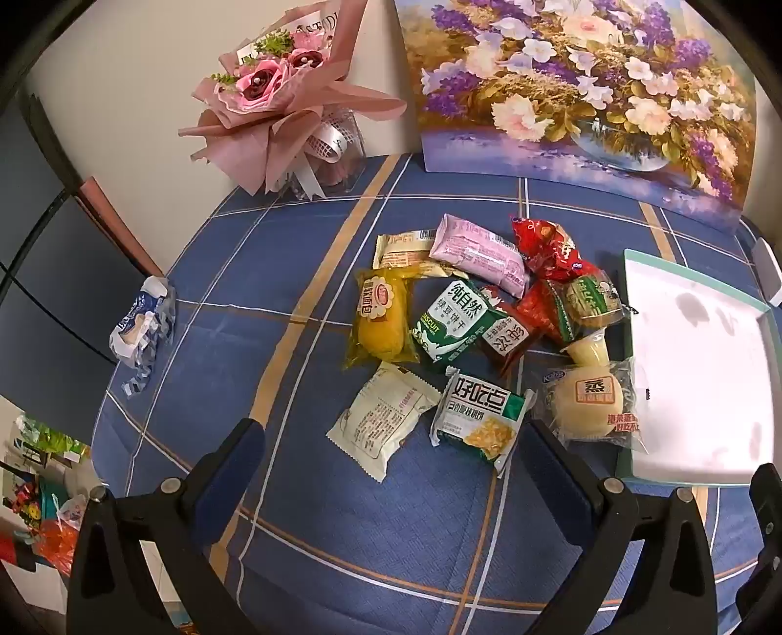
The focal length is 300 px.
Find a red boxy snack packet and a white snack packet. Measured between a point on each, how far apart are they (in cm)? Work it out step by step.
Red boxy snack packet: pixel (550, 252), depth ≈ 23.0 cm
White snack packet: pixel (384, 413), depth ≈ 22.4 cm
Difference across the image ≈ 19.7 cm
Depth difference = 23.0 - 22.4 = 0.6 cm
Distance = sqrt(difference across the image^2 + depth difference^2) = sqrt(19.7^2 + 0.6^2) = 19.7 cm
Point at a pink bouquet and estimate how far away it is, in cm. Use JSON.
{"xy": [272, 122], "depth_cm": 29.9}
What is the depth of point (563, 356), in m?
0.22
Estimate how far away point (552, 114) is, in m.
0.28
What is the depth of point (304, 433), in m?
0.25
